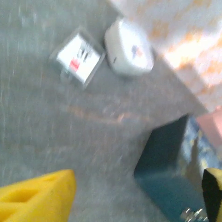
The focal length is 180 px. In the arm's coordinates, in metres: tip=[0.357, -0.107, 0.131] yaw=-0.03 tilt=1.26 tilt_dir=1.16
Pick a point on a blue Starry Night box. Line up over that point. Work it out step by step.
Blue Starry Night box: pixel (175, 171)
Where the gripper would land: (36, 203)
Error right in the picture ≈ 0.118 m
Error up in the picture ≈ 0.043 m
Picture right, in the arm's axes = (cos(yaw), sin(yaw)) = (cos(-0.03), sin(-0.03)) = (1.000, -0.030)
Picture up, in the arm's axes = (-sin(yaw), cos(yaw)) = (0.030, 1.000)
Move = error right * picture right + error up * picture up = 0.118 * (1.000, -0.030) + 0.043 * (0.030, 1.000) = (0.119, 0.039) m
New position = tip + move = (0.357, -0.107) + (0.119, 0.039) = (0.476, -0.068) m
Distance to move = sqrt(0.119^2 + 0.039^2) = 0.125 m
Lined up to begin with (within 0.02 m)? 0.125 >= 0.02, so no
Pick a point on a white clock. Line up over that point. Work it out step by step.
White clock: pixel (128, 45)
Where the gripper would land: (36, 203)
Error right in the picture ≈ 0.059 m
Error up in the picture ≈ 0.251 m
Picture right, in the arm's axes = (cos(yaw), sin(yaw)) = (cos(-0.03), sin(-0.03)) = (1.000, -0.030)
Picture up, in the arm's axes = (-sin(yaw), cos(yaw)) = (0.030, 1.000)
Move = error right * picture right + error up * picture up = 0.059 * (1.000, -0.030) + 0.251 * (0.030, 1.000) = (0.067, 0.249) m
New position = tip + move = (0.357, -0.107) + (0.067, 0.249) = (0.424, 0.142) m
Distance to move = sqrt(0.067^2 + 0.249^2) = 0.258 m
Lined up to begin with (within 0.02 m)? 0.258 >= 0.02, so no
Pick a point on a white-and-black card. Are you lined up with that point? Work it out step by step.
White-and-black card: pixel (77, 58)
Where the gripper would land: (36, 203)
Error right in the picture ≈ -0.009 m (as if seen from straight overhead; perspective puts the point's pixel right of the landing spot)
Error up in the picture ≈ 0.176 m
Picture right, in the arm's axes = (cos(yaw), sin(yaw)) = (cos(-0.03), sin(-0.03)) = (1.000, -0.030)
Picture up, in the arm's axes = (-sin(yaw), cos(yaw)) = (0.030, 1.000)
Move = error right * picture right + error up * picture up = -0.009 * (1.000, -0.030) + 0.176 * (0.030, 1.000) = (-0.004, 0.176) m
New position = tip + move = (0.357, -0.107) + (-0.004, 0.176) = (0.353, 0.069) m
Distance to move = sqrt((-0.004)^2 + 0.176^2) = 0.176 m
Lined up (within 0.02 m)? 0.176 >= 0.02, so no
